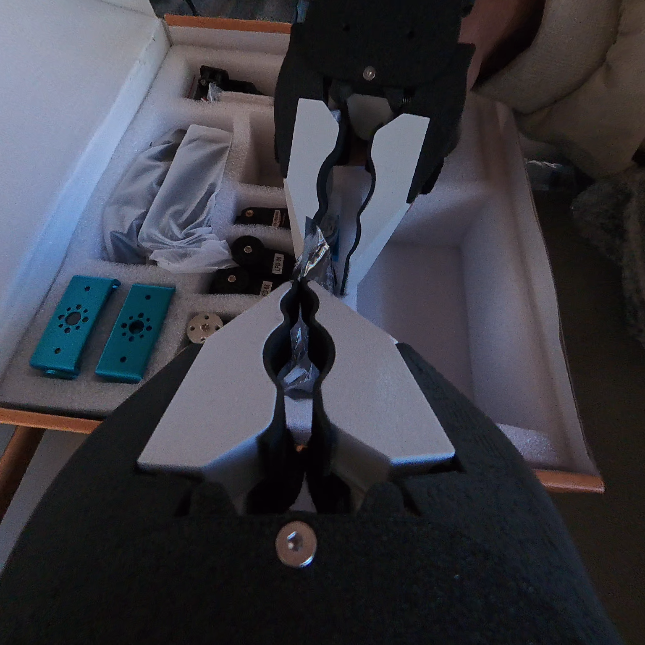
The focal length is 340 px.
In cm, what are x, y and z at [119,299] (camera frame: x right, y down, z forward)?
(-11.9, -1.4, 19.0)

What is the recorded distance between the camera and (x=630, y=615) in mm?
211

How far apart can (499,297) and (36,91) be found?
1.106 ft

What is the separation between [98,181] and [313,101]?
0.501 ft

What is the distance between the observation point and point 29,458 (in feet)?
0.708

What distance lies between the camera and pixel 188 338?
18.5 cm

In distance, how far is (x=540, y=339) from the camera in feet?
0.637

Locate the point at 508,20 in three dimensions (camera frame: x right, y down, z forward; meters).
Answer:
(0.108, -0.178, 0.197)

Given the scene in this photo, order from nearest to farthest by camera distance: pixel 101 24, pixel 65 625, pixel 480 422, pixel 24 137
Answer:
pixel 65 625 → pixel 480 422 → pixel 24 137 → pixel 101 24

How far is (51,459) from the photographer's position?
0.710 feet

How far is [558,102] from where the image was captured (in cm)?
23.8

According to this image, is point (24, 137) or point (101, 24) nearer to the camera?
point (24, 137)

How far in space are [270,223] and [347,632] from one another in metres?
0.210

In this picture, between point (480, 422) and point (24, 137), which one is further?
point (24, 137)

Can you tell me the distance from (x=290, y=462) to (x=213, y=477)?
148mm

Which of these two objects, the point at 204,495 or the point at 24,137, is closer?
the point at 204,495

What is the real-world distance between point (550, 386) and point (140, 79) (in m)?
0.346

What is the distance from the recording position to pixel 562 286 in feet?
0.960

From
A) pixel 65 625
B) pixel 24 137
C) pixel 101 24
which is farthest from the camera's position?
pixel 101 24

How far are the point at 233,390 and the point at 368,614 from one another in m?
0.048

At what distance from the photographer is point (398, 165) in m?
0.172

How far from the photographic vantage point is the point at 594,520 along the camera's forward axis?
0.228 m

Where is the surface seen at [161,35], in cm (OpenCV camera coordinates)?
(-13.7, -24.4, 26.8)
